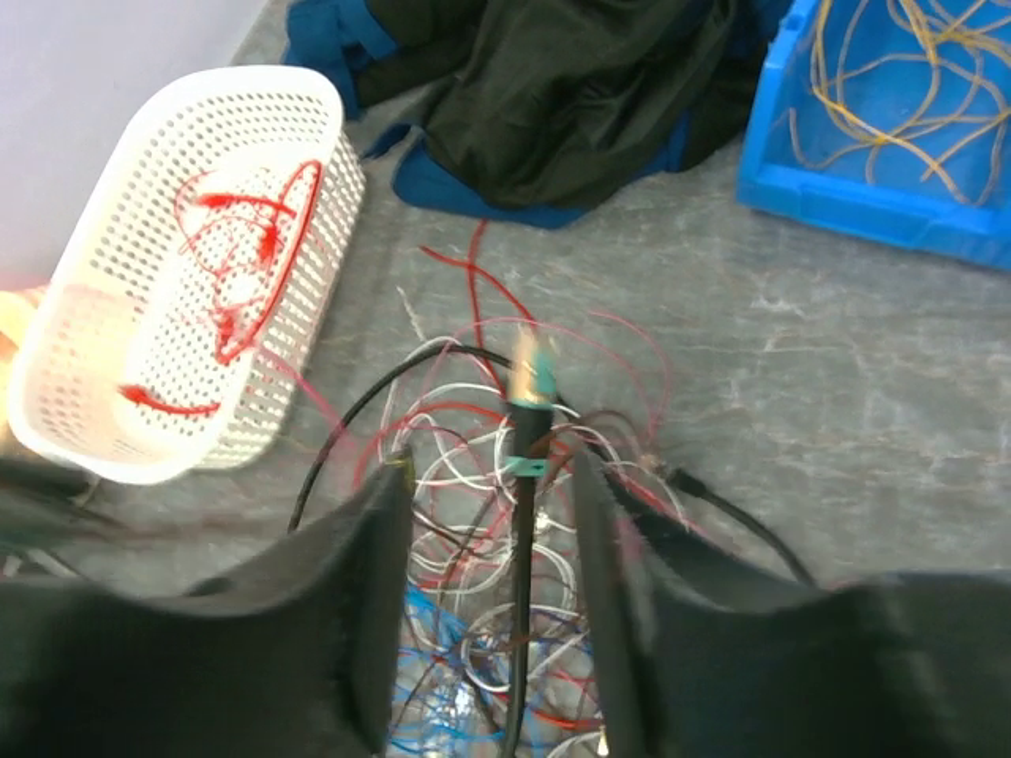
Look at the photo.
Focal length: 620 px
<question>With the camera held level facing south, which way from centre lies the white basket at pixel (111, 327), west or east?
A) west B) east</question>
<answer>B</answer>
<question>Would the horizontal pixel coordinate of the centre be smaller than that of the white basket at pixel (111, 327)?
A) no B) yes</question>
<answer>A</answer>
